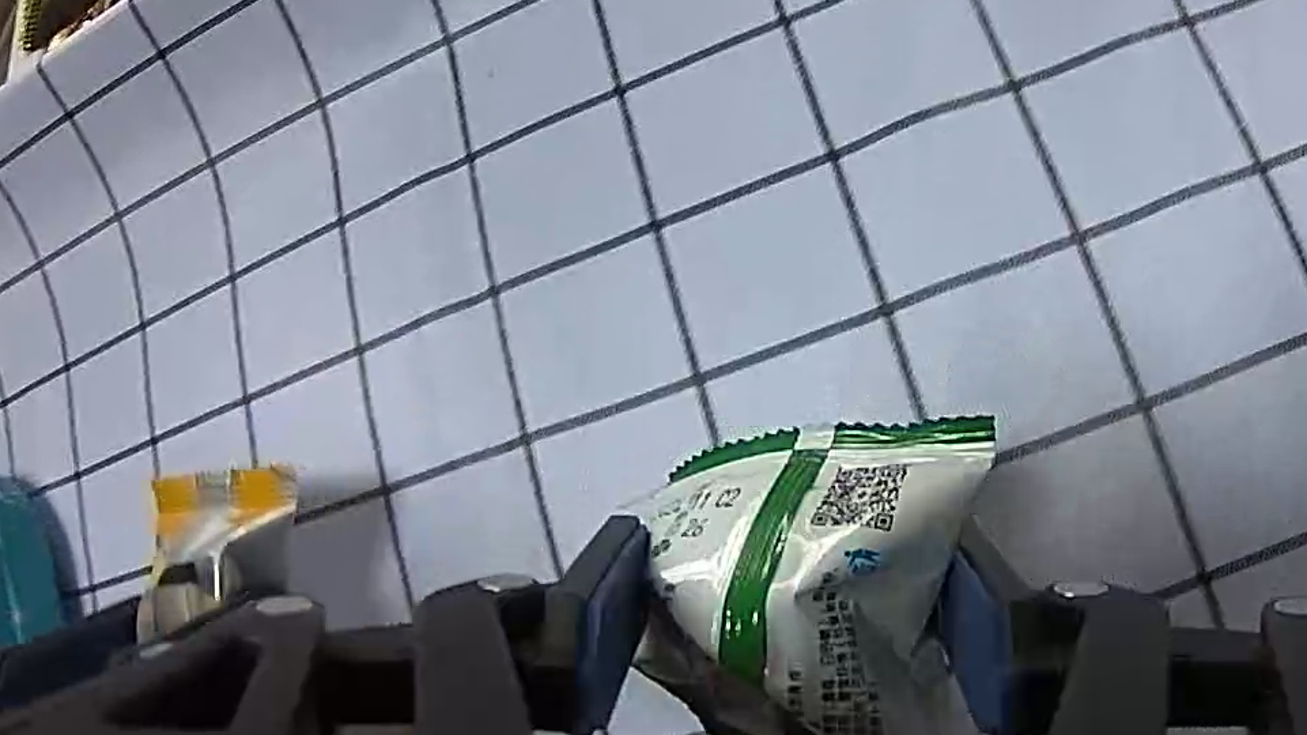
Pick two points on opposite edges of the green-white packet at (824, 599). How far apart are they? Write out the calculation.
Real span ~ 3.5 cm
Opposite edges: (651, 582), (931, 610)
Span in the image = sqrt((931 - 651)**2 + (610 - 582)**2) = 281 px
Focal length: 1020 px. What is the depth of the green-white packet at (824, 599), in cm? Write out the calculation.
Depth = focal length * real span / span in the image = 1020 * 3.5 / 281 = 12.7 cm
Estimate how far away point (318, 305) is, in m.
0.24
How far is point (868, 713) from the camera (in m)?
0.12
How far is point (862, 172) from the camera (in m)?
0.21
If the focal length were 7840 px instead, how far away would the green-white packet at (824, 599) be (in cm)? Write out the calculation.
Depth = focal length * real span / span in the image = 7840 * 3.5 / 281 = 97.7 cm
